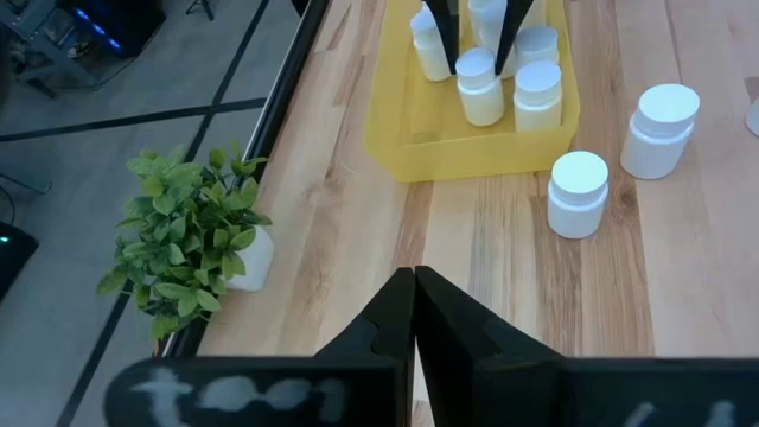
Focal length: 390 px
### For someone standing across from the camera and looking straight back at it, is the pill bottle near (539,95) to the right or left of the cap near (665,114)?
right

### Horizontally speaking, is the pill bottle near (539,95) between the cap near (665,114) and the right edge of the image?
no

